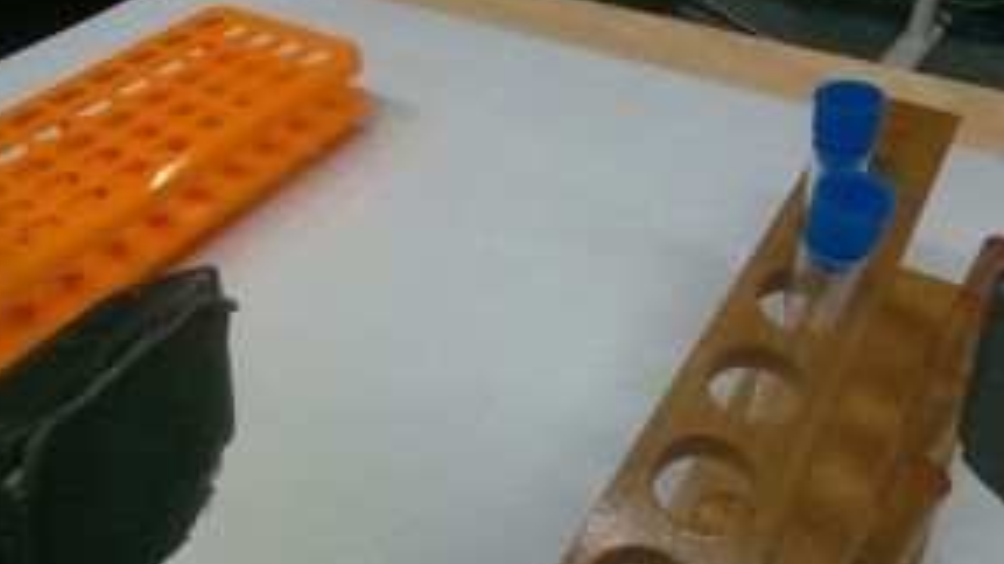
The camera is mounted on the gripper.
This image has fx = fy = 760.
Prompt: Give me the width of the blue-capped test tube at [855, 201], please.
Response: 0.5 in

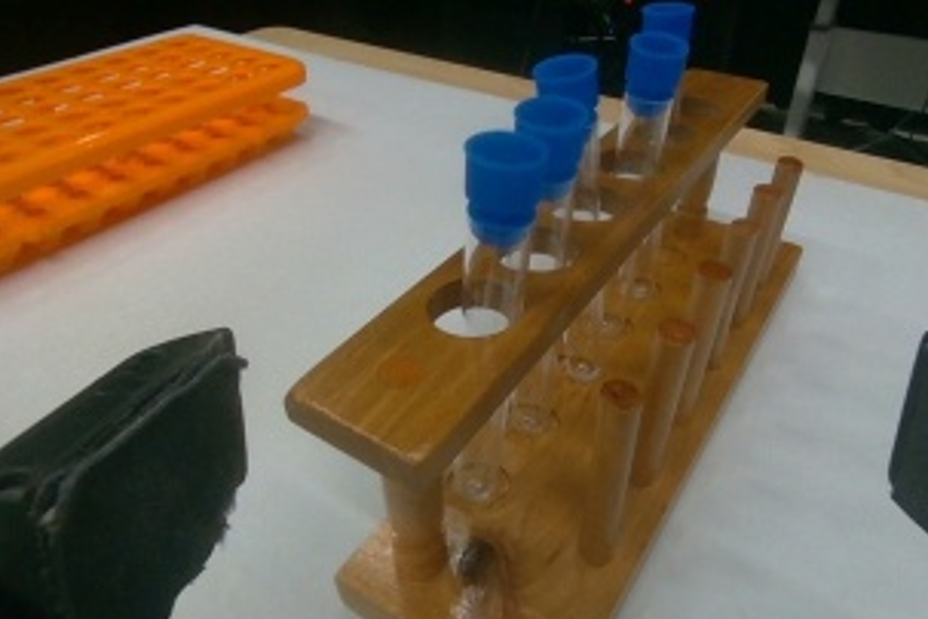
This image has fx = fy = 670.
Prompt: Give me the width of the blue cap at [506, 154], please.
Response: 0.6 in

